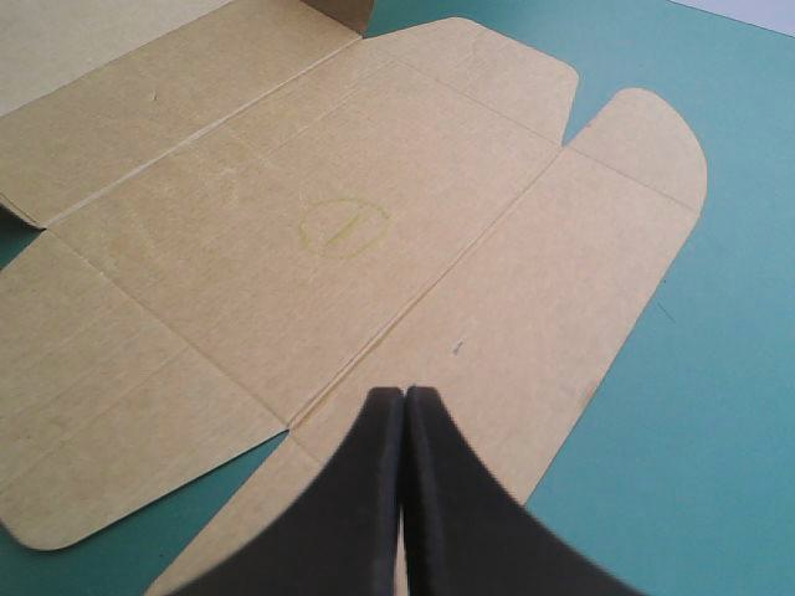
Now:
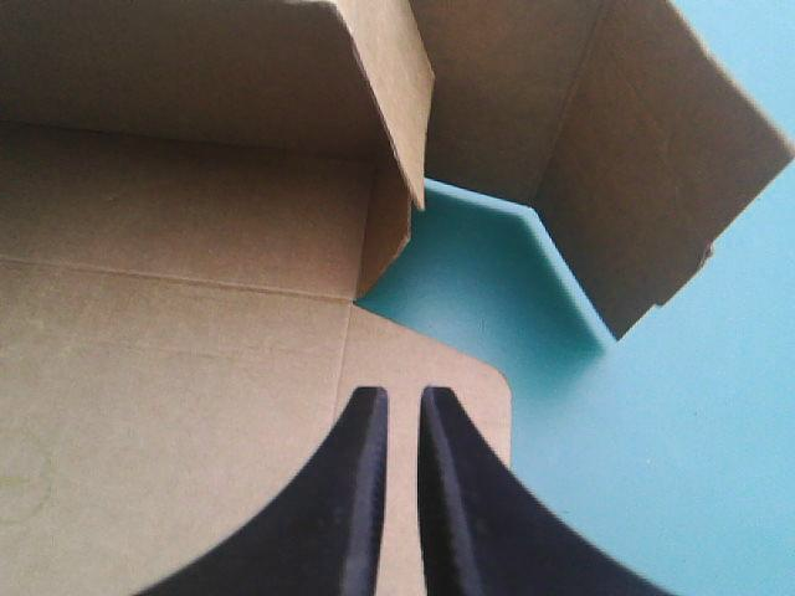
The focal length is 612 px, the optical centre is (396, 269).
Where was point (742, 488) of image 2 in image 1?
out of view
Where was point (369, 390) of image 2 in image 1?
on the gripper
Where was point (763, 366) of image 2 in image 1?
out of view
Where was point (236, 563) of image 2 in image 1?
on the gripper
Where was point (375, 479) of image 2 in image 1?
on the gripper
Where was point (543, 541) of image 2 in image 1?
on the gripper
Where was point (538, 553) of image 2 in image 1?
on the gripper
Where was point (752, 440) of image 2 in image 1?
out of view
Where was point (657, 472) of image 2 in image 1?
out of view
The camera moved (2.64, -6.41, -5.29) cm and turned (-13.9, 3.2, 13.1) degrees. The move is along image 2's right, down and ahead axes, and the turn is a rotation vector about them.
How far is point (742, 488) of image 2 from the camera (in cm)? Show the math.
In image 1: out of view, so can't triangulate
Estimated depth ≈ 32.8 cm
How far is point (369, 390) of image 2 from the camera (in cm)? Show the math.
In image 1: it moves with the camera, so can't triangulate
Estimated depth ≈ 11.7 cm
